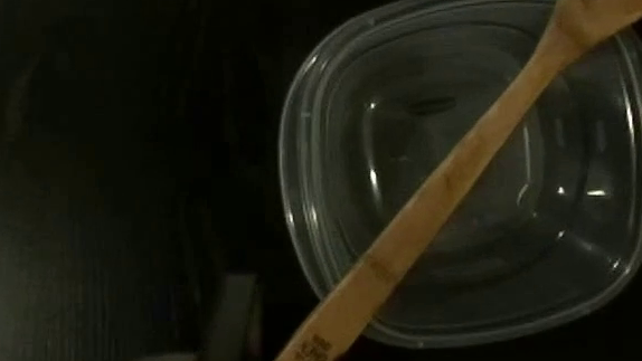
point 440,36 depth (from camera) (m) = 0.433
spatial distance point 440,36 to point 482,107 (m) = 0.046
camera-to-point 482,107 distance (m) = 0.445
depth reading for point 578,110 (m) = 0.410
point 21,186 camera distance (m) = 0.429
